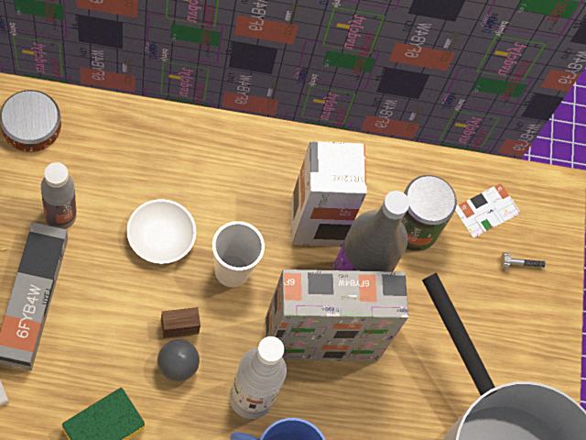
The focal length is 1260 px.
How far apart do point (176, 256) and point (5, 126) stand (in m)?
0.302

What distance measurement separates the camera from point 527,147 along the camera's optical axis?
2306 millimetres

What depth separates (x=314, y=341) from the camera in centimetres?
164.4

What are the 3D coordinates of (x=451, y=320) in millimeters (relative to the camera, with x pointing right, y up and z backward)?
(206, -130, -1637)

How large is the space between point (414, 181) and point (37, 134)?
53.0 centimetres

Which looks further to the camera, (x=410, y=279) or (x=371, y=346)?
(x=410, y=279)

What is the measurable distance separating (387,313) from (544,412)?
1.016ft

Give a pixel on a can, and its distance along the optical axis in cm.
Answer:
(30, 120), 177.3 cm

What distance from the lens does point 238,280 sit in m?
1.722

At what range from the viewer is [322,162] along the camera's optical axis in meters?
1.631

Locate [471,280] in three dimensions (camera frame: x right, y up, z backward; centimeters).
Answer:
(25.5, -8.6, -180.7)

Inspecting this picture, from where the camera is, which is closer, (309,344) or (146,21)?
(309,344)

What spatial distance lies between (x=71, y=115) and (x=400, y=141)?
484mm

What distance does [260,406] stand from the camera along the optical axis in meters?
1.626

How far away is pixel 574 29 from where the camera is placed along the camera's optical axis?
76.16 inches

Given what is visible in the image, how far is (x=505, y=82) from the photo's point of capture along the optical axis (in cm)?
210.2

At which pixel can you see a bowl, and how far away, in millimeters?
(161, 231), 1769 millimeters

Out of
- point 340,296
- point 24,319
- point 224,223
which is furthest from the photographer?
point 224,223

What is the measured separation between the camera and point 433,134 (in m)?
2.303
